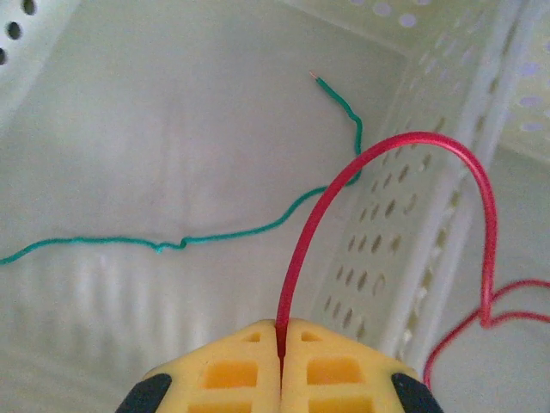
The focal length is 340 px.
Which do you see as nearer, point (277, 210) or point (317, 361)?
point (317, 361)

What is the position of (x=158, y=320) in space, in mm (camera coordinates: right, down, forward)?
(-59, 56, 171)

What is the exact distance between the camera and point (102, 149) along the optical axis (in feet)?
0.590

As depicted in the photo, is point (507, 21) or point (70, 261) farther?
point (70, 261)

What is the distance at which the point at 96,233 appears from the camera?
0.174 m

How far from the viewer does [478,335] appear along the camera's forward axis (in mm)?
176

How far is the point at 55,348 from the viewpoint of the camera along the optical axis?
167 mm

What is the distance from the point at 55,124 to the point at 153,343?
0.418 feet

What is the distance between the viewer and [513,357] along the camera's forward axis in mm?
175

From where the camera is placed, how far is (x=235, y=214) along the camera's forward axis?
178 millimetres

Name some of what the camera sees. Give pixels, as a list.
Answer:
- single green cable [215,237]
- red cable [391,142]

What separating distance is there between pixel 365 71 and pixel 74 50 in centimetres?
16.3

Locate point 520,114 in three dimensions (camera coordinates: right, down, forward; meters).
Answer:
(0.119, -0.047, 0.163)

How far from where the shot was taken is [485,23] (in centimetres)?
11.6

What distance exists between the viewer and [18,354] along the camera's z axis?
16.6 centimetres

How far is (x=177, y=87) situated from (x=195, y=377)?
16.2 cm

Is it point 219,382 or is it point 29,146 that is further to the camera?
point 29,146
